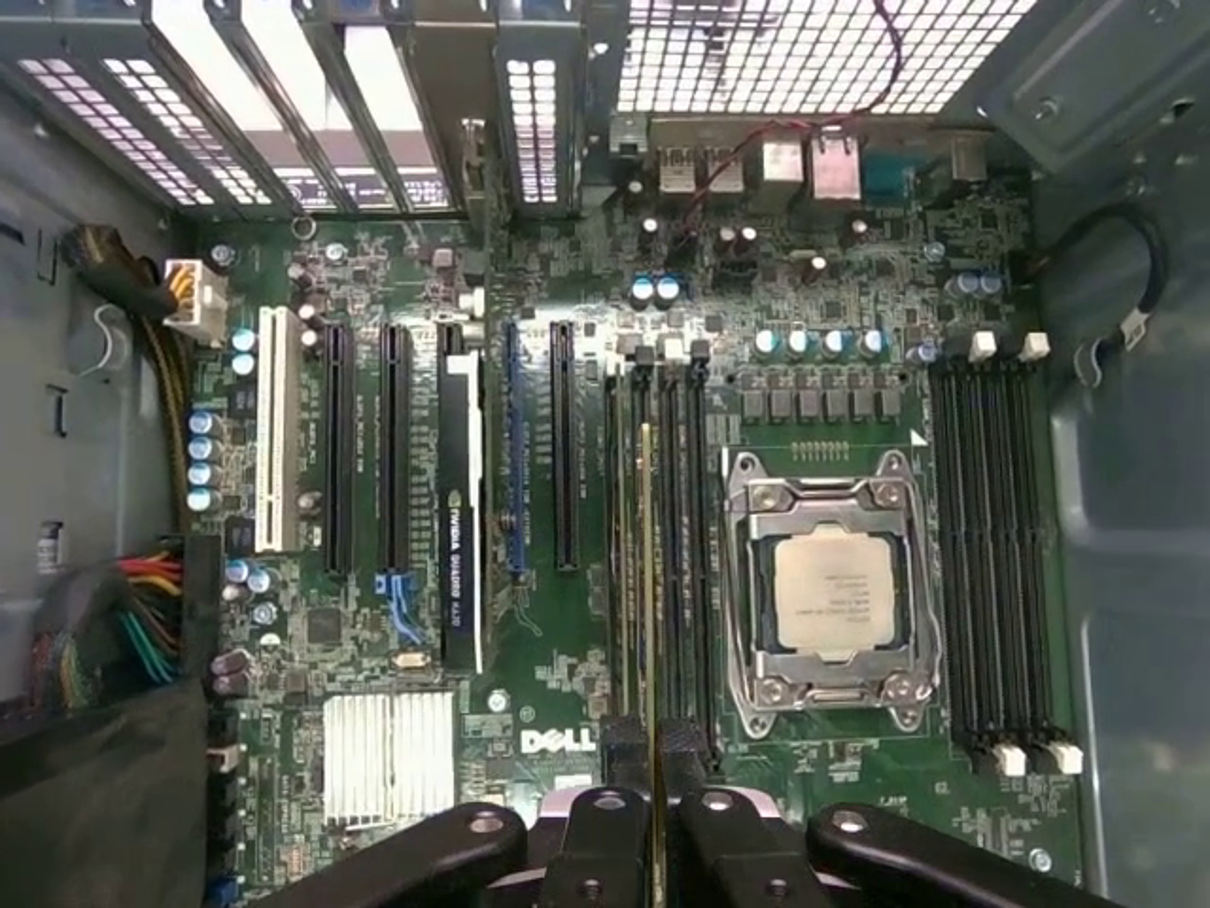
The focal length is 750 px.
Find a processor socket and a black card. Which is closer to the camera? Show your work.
Processor socket: pixel (832, 589), depth ≈ 26.8 cm
Black card: pixel (460, 549), depth ≈ 20.2 cm
Comparison: 20.2 < 26.8
Closer to the camera: black card
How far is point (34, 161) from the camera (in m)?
0.203
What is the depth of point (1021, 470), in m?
0.279
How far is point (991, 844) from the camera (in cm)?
26.9
